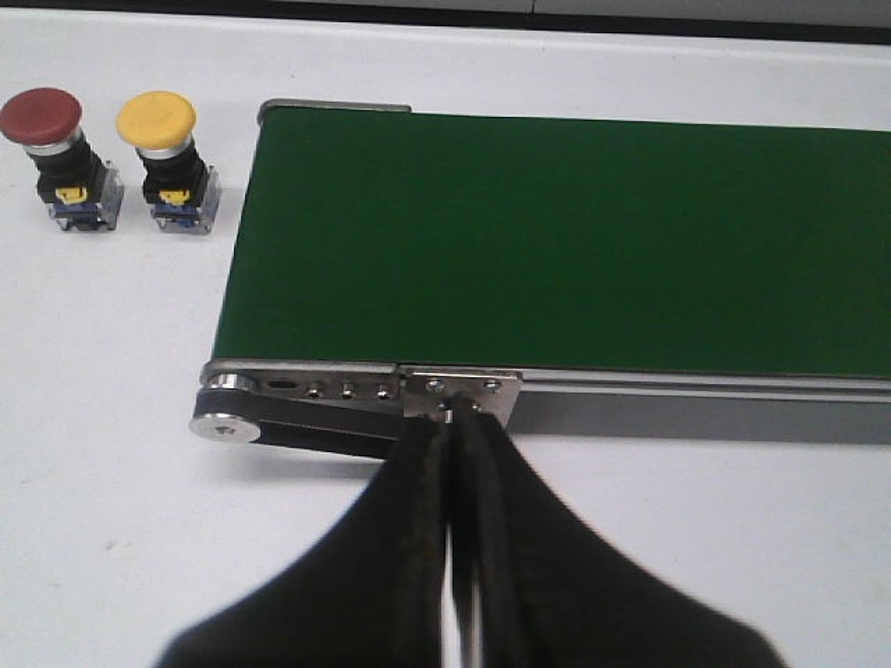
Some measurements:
TCP centering move for the red button located at [38, 117] = left: 7.7 inches and up: 1.5 inches
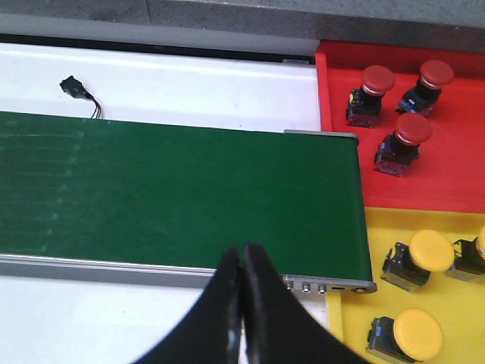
TCP centering move for the yellow button located at [417, 330] = right: 5.2 inches and down: 5.5 inches
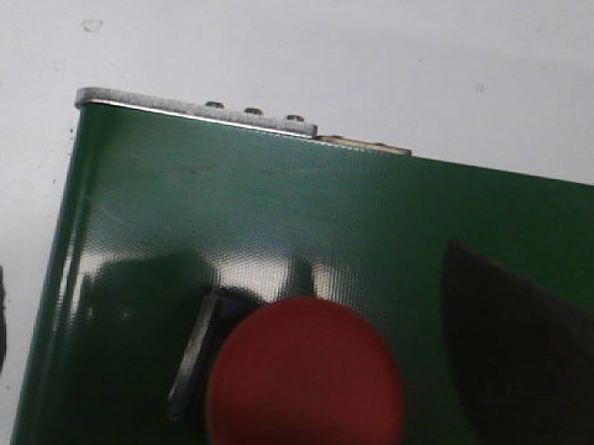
TCP centering move for the red button = right: 0.6 inches and down: 0.5 inches
